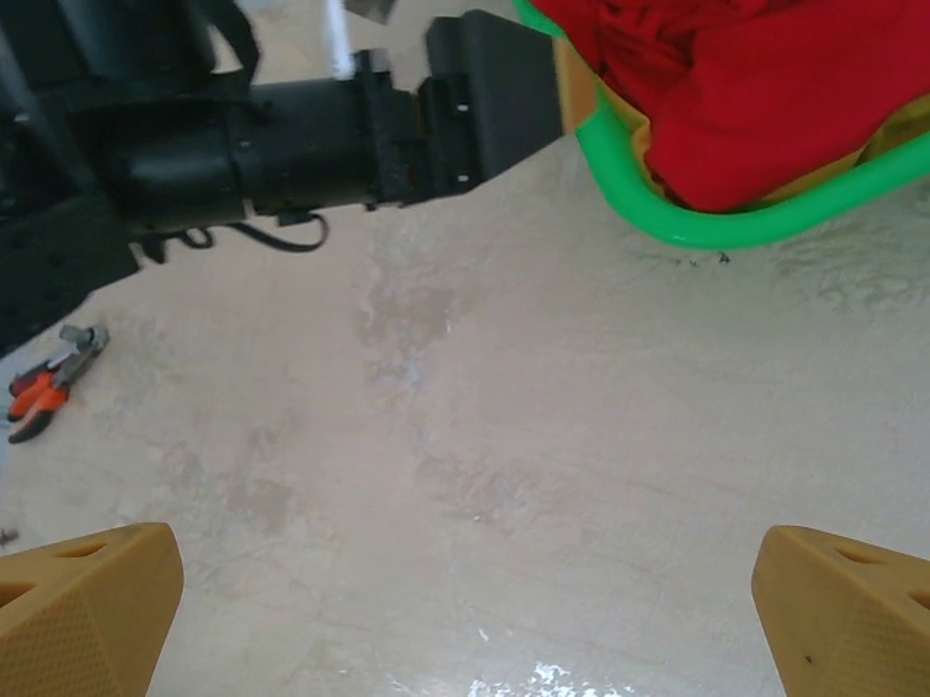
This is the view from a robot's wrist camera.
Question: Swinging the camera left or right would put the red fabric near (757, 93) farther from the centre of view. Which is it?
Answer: left

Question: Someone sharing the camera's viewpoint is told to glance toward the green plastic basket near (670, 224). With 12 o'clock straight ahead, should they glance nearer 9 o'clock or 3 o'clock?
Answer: 3 o'clock

